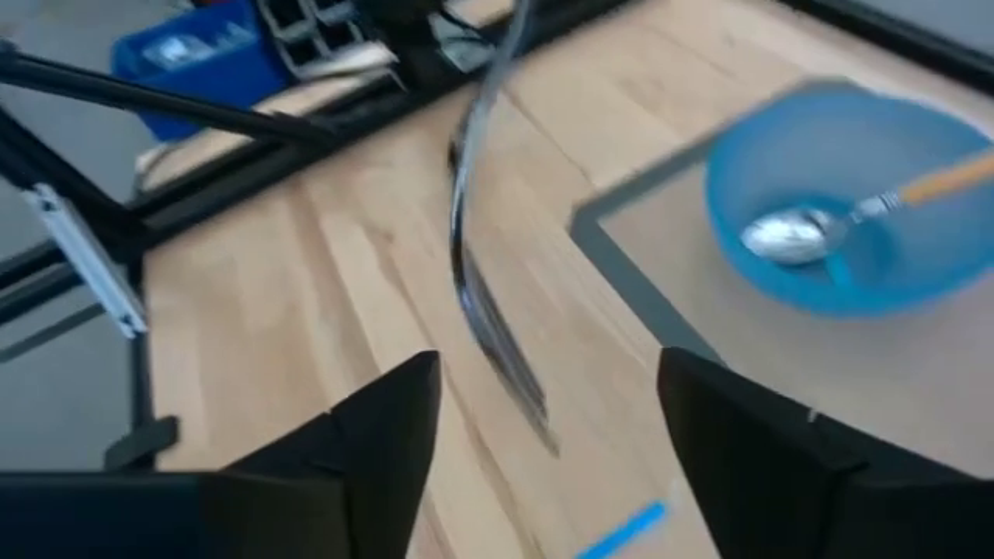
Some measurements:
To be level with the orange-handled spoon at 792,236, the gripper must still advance 25 cm.
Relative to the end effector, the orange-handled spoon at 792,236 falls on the right.
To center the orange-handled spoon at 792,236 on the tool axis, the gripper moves 20 cm right and 4 cm down.
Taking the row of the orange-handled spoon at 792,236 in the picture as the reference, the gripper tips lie below it.
